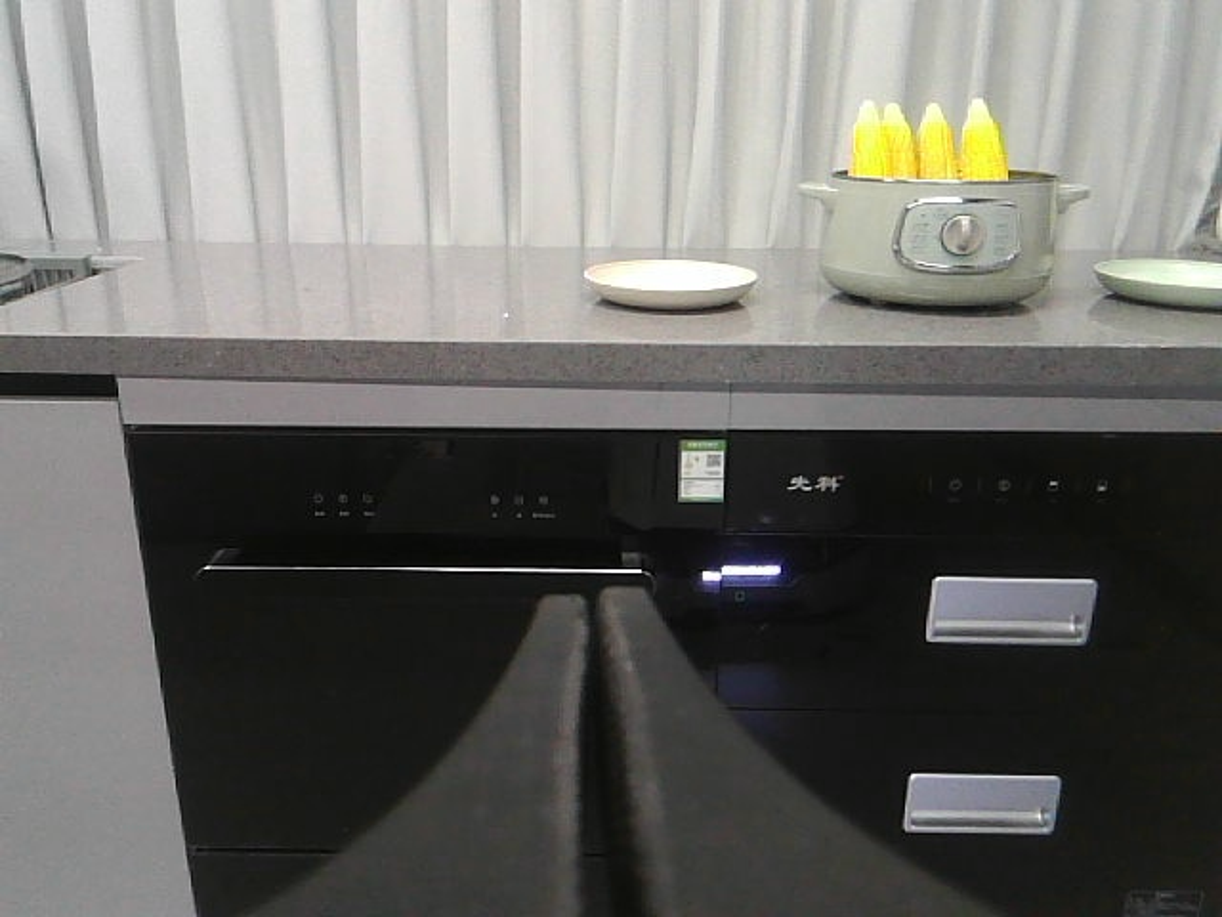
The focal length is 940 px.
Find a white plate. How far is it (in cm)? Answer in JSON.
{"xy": [663, 295], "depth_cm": 97.7}
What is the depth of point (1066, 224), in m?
1.449
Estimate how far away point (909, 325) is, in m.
0.934
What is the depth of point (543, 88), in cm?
140.0
